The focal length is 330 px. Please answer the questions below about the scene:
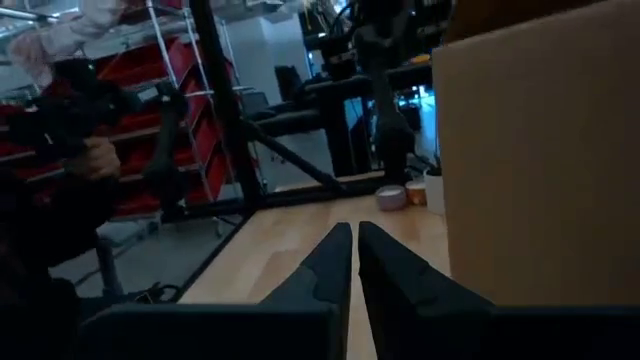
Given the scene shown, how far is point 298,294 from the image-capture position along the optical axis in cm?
6.1

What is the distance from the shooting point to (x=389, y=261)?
2.99 inches

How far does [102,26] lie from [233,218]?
3.216m

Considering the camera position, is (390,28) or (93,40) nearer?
(390,28)

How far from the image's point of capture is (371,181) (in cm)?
80.4

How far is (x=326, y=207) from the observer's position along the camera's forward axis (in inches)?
30.18

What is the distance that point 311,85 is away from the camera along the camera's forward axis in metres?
1.111

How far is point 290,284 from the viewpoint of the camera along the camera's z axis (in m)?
0.065

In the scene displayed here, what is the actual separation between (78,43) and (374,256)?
13.541 ft

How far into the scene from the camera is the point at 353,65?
1.647 feet

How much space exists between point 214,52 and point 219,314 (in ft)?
2.751

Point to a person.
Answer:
(98,160)

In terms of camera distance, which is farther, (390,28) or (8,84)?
(8,84)

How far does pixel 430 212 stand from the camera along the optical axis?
61.8 centimetres

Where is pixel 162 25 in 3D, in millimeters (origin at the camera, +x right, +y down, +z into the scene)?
(-1486, -1453, 3000)

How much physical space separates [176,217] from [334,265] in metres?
0.903

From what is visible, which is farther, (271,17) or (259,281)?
(271,17)

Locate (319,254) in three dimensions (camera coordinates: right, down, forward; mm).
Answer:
(-1, 18, 79)
